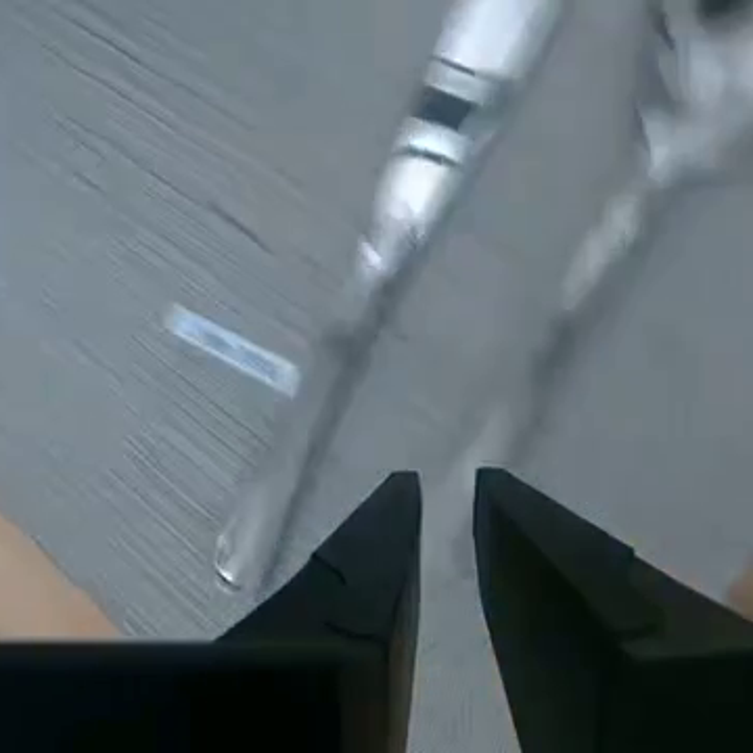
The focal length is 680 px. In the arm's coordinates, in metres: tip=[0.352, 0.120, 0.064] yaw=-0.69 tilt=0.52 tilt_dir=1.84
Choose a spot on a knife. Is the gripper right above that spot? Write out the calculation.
Knife: pixel (375, 252)
Spot straight below the gripper: (533, 441)
Gap right in the image ≈ -0.042 m
Gap up in the image ≈ 0.048 m
Image right, in the arm's axes = (cos(yaw), sin(yaw)) = (cos(-0.69), sin(-0.69)) = (0.771, -0.637)
Image up, in the arm's axes = (-sin(yaw), cos(yaw)) = (0.637, 0.771)
Move = gap right × image right + gap up × image up = -0.042 × (0.771, -0.637) + 0.048 × (0.637, 0.771) = (-0.002, 0.064) m
New position = tip + move = (0.352, 0.120) + (-0.002, 0.064) = (0.350, 0.184) m
Distance to move = √((-0.002)² + 0.064²) = 0.064 m
Lined up (within 0.02 m)? 0.064 ≥ 0.02, so no
